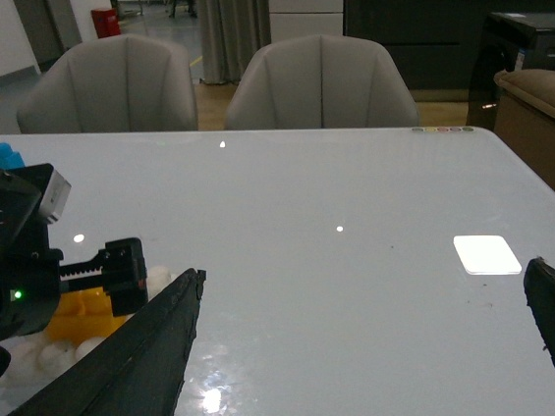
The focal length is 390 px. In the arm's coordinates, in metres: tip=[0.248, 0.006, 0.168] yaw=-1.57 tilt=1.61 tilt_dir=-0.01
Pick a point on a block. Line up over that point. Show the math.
Block: pixel (83, 314)
Spot straight below the gripper: below the picture
Gap right in the picture ≈ -0.222 m
Gap up in the picture ≈ 0.177 m
Picture right, in the arm's axes = (cos(yaw), sin(yaw)) = (cos(-1.57), sin(-1.57)) = (0.001, -1.000)
Picture up, in the arm's axes = (-sin(yaw), cos(yaw)) = (1.000, 0.001)
Move = gap right × picture right + gap up × picture up = -0.222 × (0.001, -1.000) + 0.177 × (1.000, 0.001) = (0.177, 0.222) m
Goal = tip + move = (0.248, 0.006) + (0.177, 0.222) = (0.425, 0.228) m
Length of the move = √(0.177² + 0.222²) = 0.284 m
Lined up before moving (within 0.02 m)? 0.284 ≥ 0.02, so no
